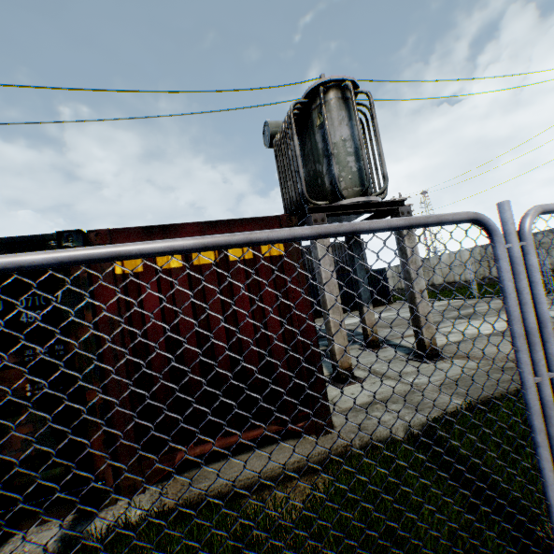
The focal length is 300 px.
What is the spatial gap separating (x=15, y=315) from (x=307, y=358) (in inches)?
133

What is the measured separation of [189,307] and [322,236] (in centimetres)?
265

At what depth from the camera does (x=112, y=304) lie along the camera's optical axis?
3.42 m

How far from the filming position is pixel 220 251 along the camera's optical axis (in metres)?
3.88

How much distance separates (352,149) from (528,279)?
5.67 metres

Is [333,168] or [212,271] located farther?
[333,168]

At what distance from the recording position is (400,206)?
6757 mm

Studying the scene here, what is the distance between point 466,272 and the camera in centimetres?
2718

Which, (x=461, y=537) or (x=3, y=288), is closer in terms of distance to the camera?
(x=461, y=537)

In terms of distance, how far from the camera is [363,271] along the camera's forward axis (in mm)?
8772

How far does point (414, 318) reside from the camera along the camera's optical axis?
22.1 ft

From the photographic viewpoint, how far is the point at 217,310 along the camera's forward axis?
12.3ft

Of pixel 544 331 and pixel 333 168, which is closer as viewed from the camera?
pixel 544 331

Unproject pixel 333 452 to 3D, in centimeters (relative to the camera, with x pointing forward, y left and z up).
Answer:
(360, -68, -213)

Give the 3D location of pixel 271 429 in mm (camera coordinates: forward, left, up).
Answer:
(3760, 70, -1928)

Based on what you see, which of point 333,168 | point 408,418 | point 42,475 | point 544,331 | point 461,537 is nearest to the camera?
point 544,331

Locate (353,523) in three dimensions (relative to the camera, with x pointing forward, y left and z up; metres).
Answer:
(2.47, -0.64, -2.06)

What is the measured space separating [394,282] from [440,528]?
1453 inches

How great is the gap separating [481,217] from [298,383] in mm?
2991

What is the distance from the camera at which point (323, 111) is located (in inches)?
253

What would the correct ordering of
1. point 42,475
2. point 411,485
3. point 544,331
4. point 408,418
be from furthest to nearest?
point 408,418 → point 42,475 → point 411,485 → point 544,331

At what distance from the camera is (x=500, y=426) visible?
3.49 m

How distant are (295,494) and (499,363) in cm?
474
